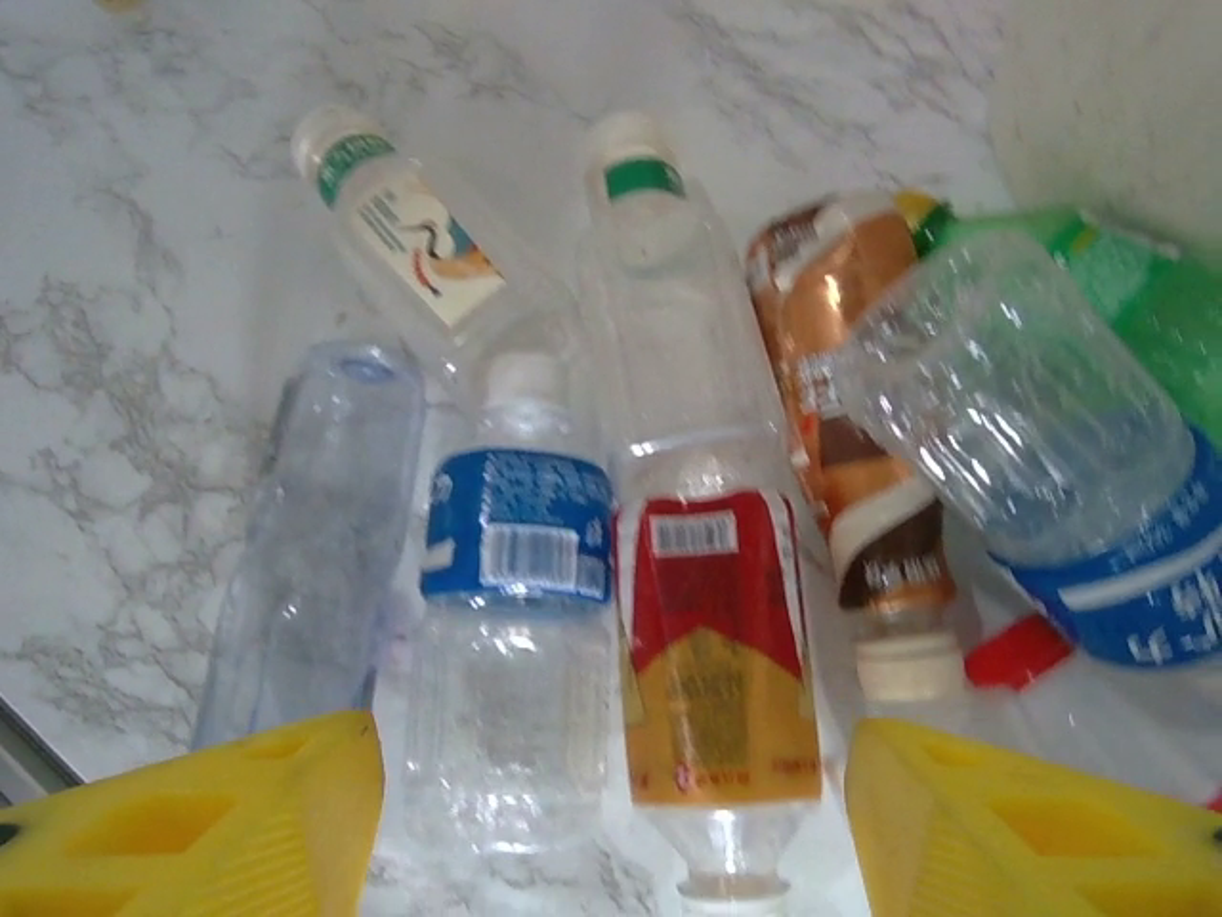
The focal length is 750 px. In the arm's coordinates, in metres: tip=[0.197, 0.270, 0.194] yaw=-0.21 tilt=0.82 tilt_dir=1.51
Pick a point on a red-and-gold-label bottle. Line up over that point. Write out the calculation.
Red-and-gold-label bottle: pixel (716, 648)
Where the gripper would land: (689, 760)
Offset right in the image: about 0.009 m
Offset up in the image: about 0.030 m
Image right, in the arm's axes = (cos(yaw), sin(yaw)) = (cos(-0.21), sin(-0.21)) = (0.978, -0.208)
Image up, in the arm's axes = (-sin(yaw), cos(yaw)) = (0.208, 0.978)
Move = offset right * image right + offset up * image up = 0.009 * (0.978, -0.208) + 0.030 * (0.208, 0.978) = (0.015, 0.027) m
New position = tip + move = (0.197, 0.270) + (0.015, 0.027) = (0.212, 0.297) m
Length of the move = sqrt(0.015^2 + 0.027^2) = 0.031 m
Lined up before moving (within 0.02 m)? 0.031 >= 0.02, so no
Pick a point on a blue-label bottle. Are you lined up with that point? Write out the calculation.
Blue-label bottle: pixel (505, 648)
Where the gripper would land: (689, 760)
Offset right in the image: about -0.052 m
Offset up in the image: about 0.030 m
Image right, in the arm's axes = (cos(yaw), sin(yaw)) = (cos(-0.21), sin(-0.21)) = (0.978, -0.208)
Image up, in the arm's axes = (-sin(yaw), cos(yaw)) = (0.208, 0.978)
Move = offset right * image right + offset up * image up = -0.052 * (0.978, -0.208) + 0.030 * (0.208, 0.978) = (-0.045, 0.040) m
New position = tip + move = (0.197, 0.270) + (-0.045, 0.040) = (0.152, 0.310) m
Length of the move = sqrt((-0.045)^2 + 0.040^2) = 0.060 m
Lined up (within 0.02 m)? 0.060 >= 0.02, so no
